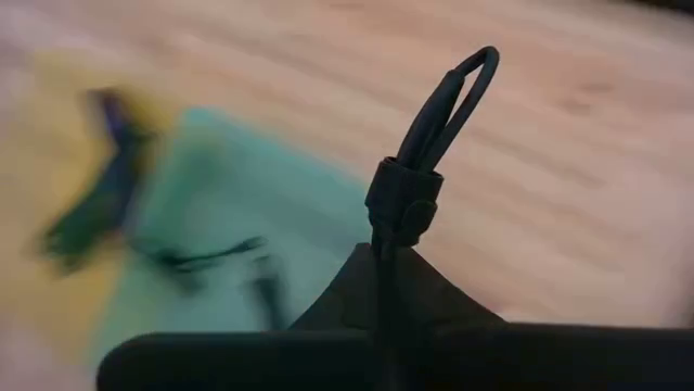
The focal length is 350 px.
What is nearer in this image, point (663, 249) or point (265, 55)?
point (663, 249)

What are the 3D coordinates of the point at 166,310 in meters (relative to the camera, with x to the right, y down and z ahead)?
(-0.186, 0.117, 0.365)

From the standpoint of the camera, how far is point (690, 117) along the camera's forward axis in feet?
0.826

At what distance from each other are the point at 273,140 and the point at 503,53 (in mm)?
214

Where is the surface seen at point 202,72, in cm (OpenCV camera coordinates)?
(-14.6, -13.0, 36.1)

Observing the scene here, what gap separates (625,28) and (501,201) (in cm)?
15.7

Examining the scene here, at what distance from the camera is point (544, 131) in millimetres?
277

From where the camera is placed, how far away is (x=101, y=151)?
39.5 cm

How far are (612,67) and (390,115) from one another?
0.561ft

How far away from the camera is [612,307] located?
262 mm

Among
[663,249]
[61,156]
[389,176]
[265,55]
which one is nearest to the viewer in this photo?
[389,176]

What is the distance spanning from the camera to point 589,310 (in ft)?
0.873

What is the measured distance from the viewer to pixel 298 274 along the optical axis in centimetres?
32.9

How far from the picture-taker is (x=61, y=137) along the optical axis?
1.351ft

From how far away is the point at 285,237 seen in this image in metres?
0.333

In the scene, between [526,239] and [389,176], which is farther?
[526,239]

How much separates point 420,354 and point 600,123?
0.284 meters
